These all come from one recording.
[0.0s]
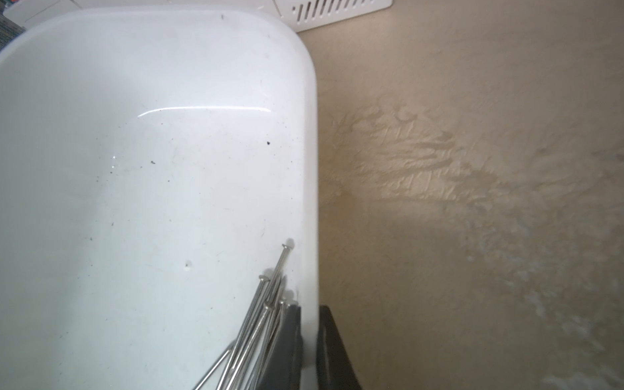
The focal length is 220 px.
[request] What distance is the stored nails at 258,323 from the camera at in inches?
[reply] 5.0in.
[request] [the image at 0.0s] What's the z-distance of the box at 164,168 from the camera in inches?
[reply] 6.2in.
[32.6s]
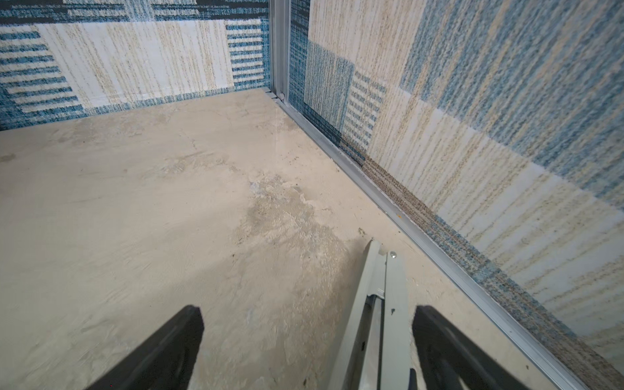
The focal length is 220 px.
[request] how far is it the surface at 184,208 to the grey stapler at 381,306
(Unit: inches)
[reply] 8.8in.
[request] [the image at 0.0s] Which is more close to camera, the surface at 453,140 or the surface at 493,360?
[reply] The surface at 493,360.
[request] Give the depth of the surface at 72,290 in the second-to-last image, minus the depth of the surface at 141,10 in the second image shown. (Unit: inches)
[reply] -7.2in.
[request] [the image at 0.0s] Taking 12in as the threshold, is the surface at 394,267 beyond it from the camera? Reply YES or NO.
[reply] NO.
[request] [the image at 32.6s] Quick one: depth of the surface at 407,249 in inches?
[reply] 10.0in.
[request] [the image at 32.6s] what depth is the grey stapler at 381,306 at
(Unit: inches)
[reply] 7.4in.
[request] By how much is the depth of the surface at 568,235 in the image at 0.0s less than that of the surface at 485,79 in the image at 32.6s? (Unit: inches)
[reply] 3.8in.
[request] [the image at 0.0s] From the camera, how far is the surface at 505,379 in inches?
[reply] 3.9in.
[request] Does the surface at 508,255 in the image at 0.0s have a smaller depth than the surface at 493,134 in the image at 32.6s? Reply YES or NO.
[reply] YES.
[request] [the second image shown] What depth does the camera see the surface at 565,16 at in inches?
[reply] 6.0in.
